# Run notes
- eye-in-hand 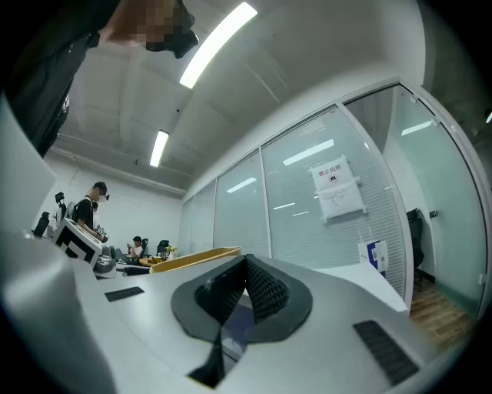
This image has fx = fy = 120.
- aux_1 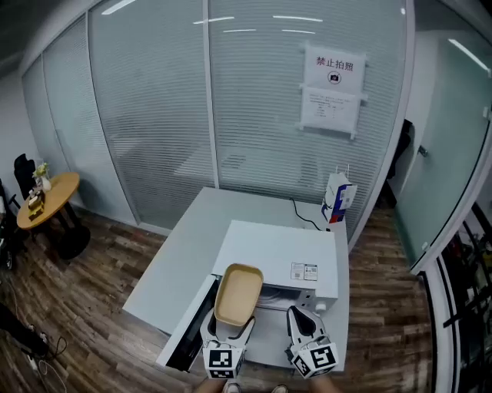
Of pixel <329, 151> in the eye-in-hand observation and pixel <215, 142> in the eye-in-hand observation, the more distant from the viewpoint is pixel <215, 142> in the eye-in-hand observation.
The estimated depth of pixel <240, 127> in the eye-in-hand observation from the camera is 7.0 ft.
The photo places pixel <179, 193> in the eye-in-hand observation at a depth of 11.8 ft.
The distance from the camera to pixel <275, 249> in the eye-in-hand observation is 3.4 ft.
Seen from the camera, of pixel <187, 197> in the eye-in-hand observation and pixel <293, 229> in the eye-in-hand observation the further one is pixel <187, 197> in the eye-in-hand observation.
